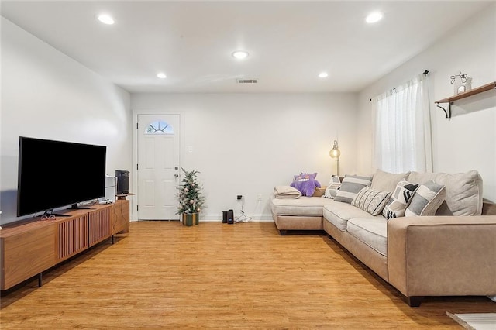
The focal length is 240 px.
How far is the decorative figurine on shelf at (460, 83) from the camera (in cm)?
239.8
